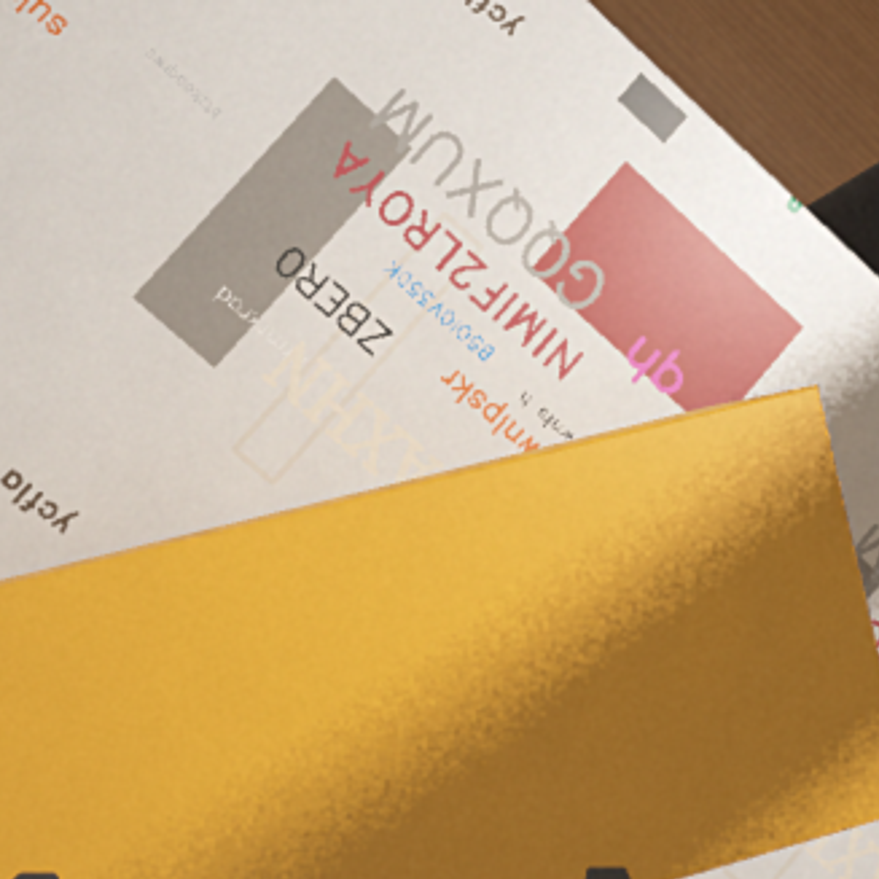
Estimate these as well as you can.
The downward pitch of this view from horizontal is 85°.
